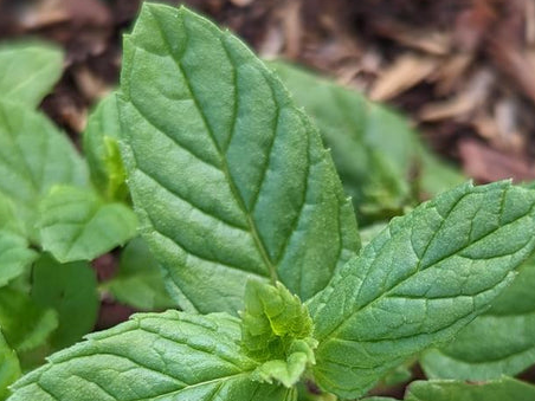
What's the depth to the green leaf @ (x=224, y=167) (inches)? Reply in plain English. The green leaf @ (x=224, y=167) has a depth from the camera of 9.1 inches.
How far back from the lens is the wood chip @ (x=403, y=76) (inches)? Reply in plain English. The camera depth at the wood chip @ (x=403, y=76) is 13.6 inches.
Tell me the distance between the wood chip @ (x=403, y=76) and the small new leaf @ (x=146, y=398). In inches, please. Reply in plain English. The actual distance between the wood chip @ (x=403, y=76) and the small new leaf @ (x=146, y=398) is close to 6.5 inches.
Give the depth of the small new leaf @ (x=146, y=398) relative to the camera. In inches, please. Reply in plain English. From where the picture was taken, the small new leaf @ (x=146, y=398) is about 8.1 inches away.
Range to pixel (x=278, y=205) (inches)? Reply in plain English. The z-distance from the camera to pixel (x=278, y=205) is 9.1 inches.
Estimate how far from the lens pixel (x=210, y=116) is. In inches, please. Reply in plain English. From the viewpoint of this photo, pixel (x=210, y=116) is 9.0 inches away.
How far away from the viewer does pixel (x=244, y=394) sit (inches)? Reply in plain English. The camera depth at pixel (x=244, y=394) is 8.3 inches.
